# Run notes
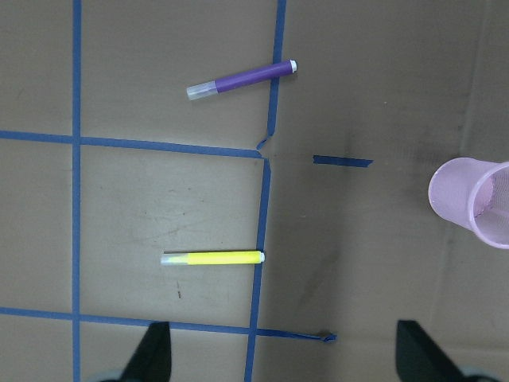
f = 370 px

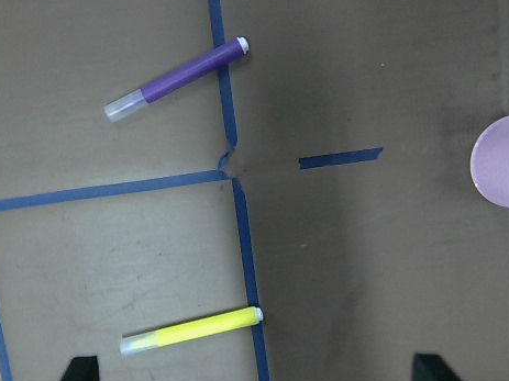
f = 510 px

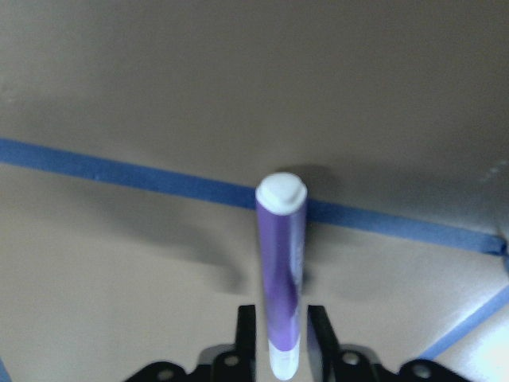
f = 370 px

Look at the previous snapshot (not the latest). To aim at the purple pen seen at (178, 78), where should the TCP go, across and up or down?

46 millimetres to the left, 112 millimetres up

